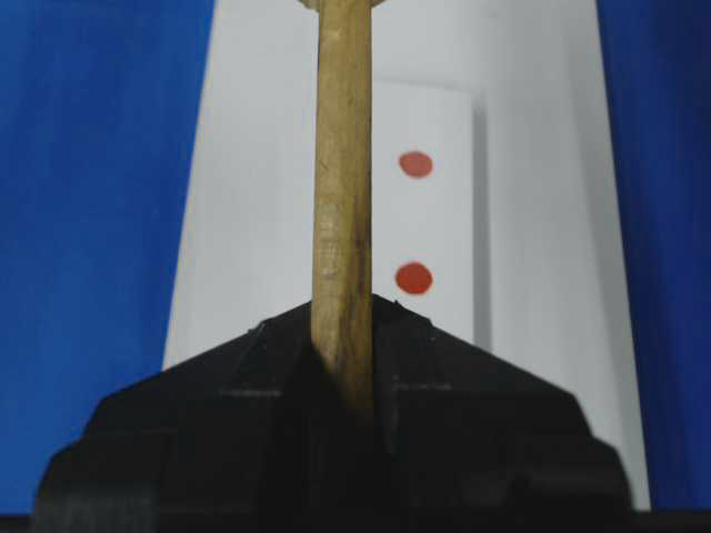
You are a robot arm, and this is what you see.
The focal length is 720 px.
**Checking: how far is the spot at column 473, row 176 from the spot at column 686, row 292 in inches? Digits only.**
5.0

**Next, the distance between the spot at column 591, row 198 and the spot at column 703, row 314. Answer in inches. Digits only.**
3.3

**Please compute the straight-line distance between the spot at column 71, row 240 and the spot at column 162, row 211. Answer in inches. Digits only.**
1.8

